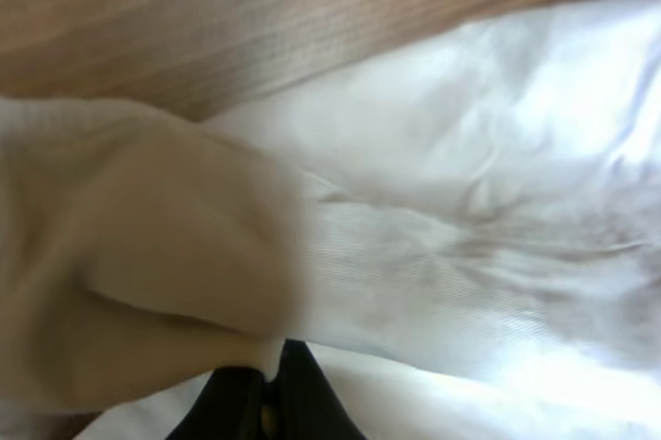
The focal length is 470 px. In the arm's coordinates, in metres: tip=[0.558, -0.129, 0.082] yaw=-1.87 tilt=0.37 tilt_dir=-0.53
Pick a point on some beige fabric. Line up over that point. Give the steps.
Beige fabric: pixel (98, 268)
Where the gripper would land: (252, 251)
Error right in the picture ≈ -0.055 m
Error up in the picture ≈ -0.004 m
Picture right, in the arm's axes = (cos(yaw), sin(yaw)) = (cos(-1.87), sin(-1.87)) = (-0.295, -0.956)
Picture up, in the arm's axes = (-sin(yaw), cos(yaw)) = (0.956, -0.295)
Move = error right × picture right + error up × picture up = -0.055 × (-0.295, -0.956) + (-0.004) × (0.956, -0.295) = (0.012, 0.054) m
Goal = tip + move = (0.558, -0.129) + (0.012, 0.054) = (0.570, -0.075) m
Length of the move = √(0.012² + 0.054²) = 0.055 m
Lined up before moving (within 0.02 m)? 0.055 ≥ 0.02, so no
